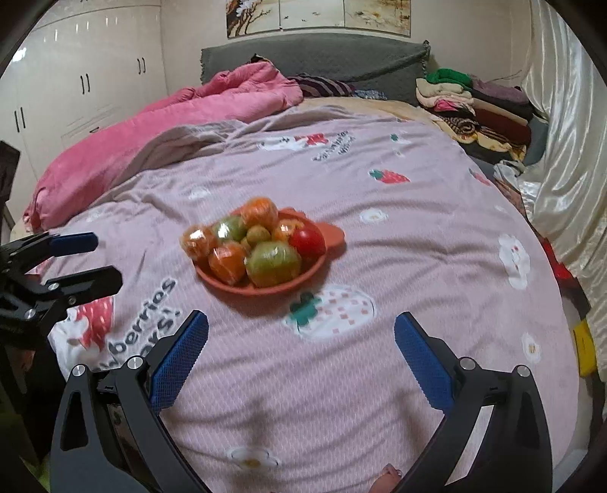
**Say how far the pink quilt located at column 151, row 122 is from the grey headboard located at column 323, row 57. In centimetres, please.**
171.1

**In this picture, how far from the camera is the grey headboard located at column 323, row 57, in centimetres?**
145.4

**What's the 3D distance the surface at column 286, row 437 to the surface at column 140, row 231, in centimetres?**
33.2

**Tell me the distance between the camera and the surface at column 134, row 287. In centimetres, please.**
22.2

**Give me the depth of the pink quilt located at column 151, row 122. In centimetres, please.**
47.2

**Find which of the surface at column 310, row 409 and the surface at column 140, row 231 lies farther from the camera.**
surface at column 140, row 231

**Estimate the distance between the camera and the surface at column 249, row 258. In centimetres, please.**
21.3

